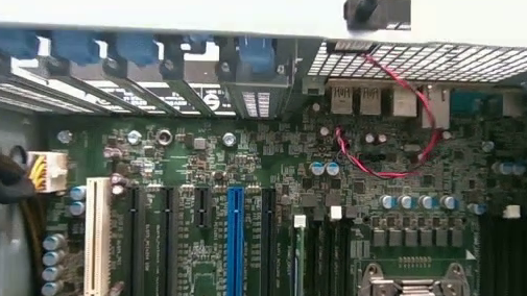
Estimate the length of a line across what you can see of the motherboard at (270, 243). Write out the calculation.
True size ≈ 27.5 cm
Edge pixels: (43, 261), (479, 228)
Size in pixels = sqrt((479 - 43)^2 + (261 - 228)^2) = 437 px
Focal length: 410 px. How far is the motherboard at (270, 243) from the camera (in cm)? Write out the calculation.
Distance = focal length * true size / size in pixels = 410 * 27.5 / 437 = 25.8 cm
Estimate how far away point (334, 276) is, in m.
0.263
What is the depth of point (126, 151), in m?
0.256
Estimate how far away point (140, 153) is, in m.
0.257
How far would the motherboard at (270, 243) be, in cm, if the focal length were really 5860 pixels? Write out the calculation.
Distance = focal length * true size / size in pixels = 5860 * 27.5 / 437 = 368.8 cm
